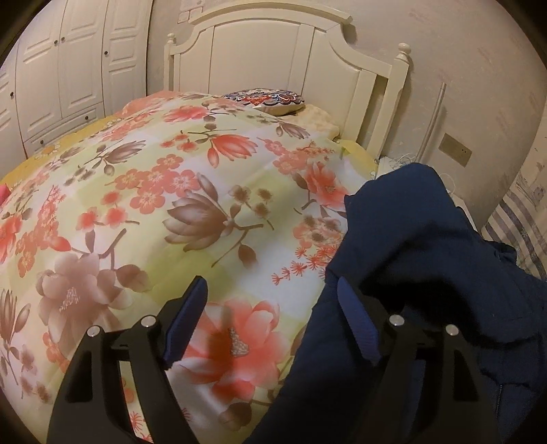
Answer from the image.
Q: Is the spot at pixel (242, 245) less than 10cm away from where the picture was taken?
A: no
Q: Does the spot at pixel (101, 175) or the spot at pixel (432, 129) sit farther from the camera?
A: the spot at pixel (432, 129)
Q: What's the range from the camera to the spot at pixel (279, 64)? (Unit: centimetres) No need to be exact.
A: 80cm
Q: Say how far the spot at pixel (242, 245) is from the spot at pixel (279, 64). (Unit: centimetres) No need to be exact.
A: 102cm
